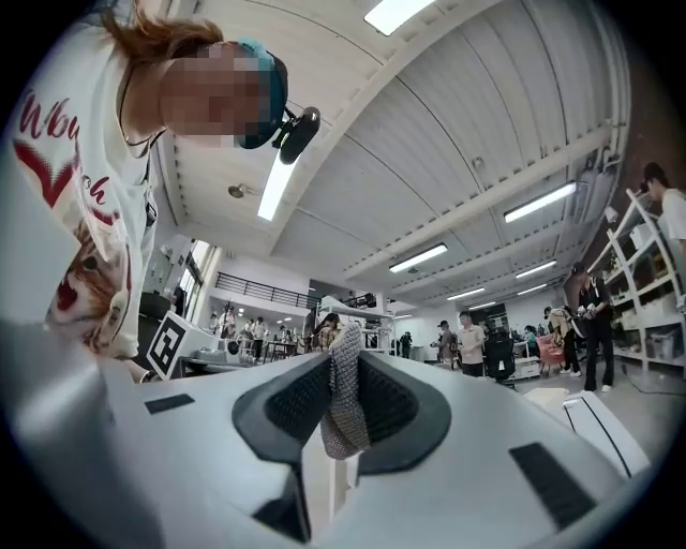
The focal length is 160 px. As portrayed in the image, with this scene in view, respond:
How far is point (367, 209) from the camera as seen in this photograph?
235.6 cm

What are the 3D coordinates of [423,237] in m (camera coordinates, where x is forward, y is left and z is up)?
(2.533, -1.310, 0.576)

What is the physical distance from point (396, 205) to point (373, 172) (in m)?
0.656

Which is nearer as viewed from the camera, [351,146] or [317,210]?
[351,146]

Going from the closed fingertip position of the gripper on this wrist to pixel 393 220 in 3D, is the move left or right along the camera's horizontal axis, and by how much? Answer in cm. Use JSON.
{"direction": "right", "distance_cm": 79.3}

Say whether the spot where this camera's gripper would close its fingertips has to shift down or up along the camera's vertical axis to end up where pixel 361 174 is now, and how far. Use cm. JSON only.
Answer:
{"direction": "up", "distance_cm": 126.0}

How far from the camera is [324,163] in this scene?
67.03 inches

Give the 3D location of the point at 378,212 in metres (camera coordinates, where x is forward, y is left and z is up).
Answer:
(2.404, -0.511, 0.918)

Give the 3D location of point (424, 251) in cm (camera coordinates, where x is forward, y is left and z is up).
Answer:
(265.3, -138.3, 35.5)

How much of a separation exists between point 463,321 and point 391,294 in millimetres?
2597

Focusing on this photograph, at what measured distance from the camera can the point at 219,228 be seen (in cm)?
275.2

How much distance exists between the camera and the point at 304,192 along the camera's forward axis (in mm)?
2097

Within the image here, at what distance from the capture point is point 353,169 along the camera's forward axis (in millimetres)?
1767

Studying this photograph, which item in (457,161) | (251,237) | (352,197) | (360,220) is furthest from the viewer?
(251,237)

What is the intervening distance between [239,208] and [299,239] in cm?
123.9

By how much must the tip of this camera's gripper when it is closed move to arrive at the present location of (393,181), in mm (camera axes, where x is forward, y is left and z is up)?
(1769, -622, 1211)

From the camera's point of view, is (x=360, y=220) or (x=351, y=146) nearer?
(x=351, y=146)

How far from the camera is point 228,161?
1.539m

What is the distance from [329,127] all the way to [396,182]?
105.0 cm

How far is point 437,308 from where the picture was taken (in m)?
4.767

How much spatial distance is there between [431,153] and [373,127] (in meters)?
0.726

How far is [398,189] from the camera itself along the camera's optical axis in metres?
1.980

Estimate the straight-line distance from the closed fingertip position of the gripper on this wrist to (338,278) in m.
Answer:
4.320

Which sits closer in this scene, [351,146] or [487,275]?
[351,146]

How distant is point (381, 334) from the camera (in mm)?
3892

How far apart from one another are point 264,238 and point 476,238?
4.334m

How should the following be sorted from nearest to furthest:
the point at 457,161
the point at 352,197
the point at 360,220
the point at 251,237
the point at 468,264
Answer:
1. the point at 457,161
2. the point at 352,197
3. the point at 360,220
4. the point at 251,237
5. the point at 468,264
